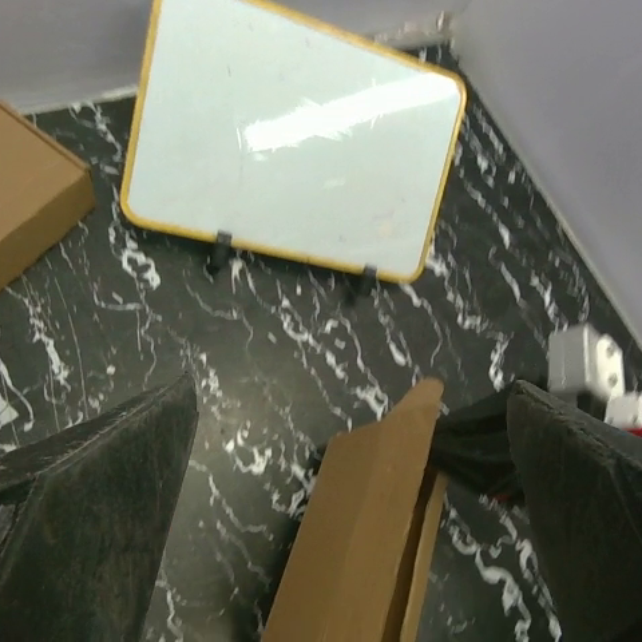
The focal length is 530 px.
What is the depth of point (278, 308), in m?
0.514
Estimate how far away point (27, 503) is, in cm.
7.3
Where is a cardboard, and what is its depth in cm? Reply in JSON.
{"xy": [12, 190], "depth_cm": 40.2}
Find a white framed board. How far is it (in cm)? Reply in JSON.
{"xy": [294, 137], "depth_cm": 48.4}
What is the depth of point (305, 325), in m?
0.519
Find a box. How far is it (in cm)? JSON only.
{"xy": [355, 581], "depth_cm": 30.8}
